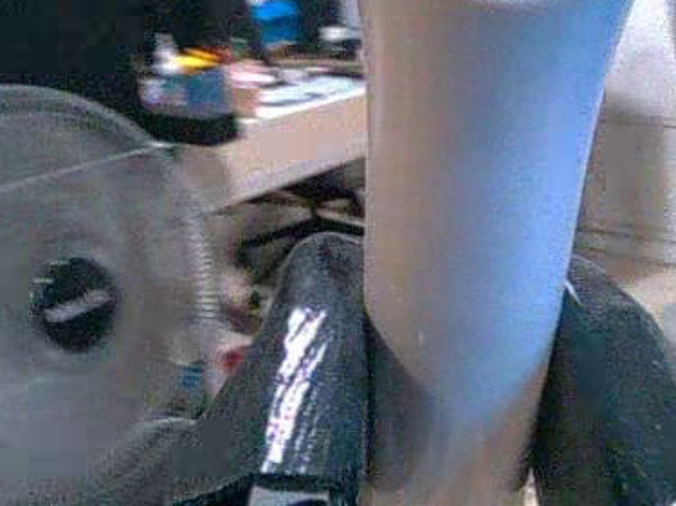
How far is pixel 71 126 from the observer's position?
834 mm

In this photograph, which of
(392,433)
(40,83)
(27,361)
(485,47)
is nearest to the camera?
(485,47)

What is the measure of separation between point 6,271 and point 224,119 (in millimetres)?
449

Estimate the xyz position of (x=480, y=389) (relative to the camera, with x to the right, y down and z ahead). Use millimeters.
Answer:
(14, 13, 72)

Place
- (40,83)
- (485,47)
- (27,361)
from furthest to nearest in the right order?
1. (40,83)
2. (27,361)
3. (485,47)

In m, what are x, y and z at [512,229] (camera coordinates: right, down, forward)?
(0.015, -0.002, 0.064)

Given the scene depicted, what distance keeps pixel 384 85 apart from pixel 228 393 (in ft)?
0.10

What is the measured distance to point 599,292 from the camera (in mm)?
77

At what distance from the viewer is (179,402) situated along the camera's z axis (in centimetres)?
93.0

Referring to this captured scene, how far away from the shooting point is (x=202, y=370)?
967mm

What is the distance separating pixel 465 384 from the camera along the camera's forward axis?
72 mm

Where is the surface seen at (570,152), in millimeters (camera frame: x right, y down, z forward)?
(20, -9, 63)

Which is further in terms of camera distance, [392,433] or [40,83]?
[40,83]

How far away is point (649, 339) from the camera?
0.229 ft

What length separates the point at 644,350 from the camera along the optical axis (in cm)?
6.8

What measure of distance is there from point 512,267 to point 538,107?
1.5 centimetres

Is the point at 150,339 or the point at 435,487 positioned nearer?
the point at 435,487

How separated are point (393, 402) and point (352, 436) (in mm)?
15

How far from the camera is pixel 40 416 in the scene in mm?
782

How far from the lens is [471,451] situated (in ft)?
0.25

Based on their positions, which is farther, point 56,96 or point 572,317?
point 56,96

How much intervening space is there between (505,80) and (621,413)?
30 millimetres
